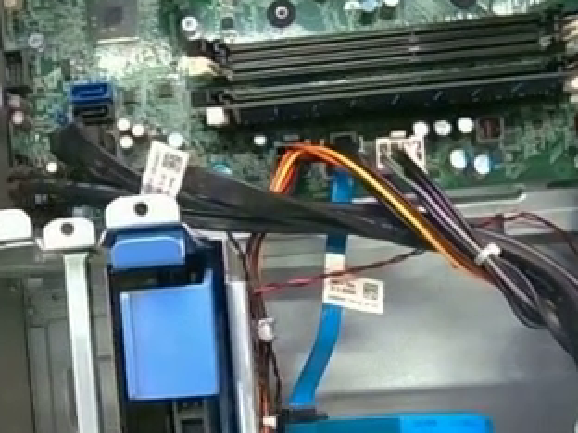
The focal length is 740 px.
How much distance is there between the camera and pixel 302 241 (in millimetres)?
318

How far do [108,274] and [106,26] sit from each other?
177 mm

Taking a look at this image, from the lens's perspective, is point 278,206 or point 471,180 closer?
point 278,206

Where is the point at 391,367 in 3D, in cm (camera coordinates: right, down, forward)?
(4.5, 6.7, 32.8)

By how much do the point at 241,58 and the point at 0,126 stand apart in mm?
103

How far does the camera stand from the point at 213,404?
175 millimetres

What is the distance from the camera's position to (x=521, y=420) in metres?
0.327

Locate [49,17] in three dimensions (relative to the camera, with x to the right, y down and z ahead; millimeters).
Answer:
(-104, -86, 320)

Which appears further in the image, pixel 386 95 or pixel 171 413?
pixel 386 95

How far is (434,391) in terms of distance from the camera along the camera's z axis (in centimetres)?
32.7

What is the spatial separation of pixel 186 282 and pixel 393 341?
17.0cm

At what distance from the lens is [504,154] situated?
0.320 m

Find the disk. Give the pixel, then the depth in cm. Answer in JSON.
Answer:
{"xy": [169, 326], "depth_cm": 17.0}

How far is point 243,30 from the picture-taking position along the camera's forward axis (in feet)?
1.057

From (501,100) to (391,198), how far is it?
0.087m

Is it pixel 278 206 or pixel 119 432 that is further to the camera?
pixel 278 206

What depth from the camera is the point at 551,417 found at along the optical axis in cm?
32.8

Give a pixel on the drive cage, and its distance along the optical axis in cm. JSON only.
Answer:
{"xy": [78, 411], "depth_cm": 16.9}

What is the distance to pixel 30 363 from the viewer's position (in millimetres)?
315
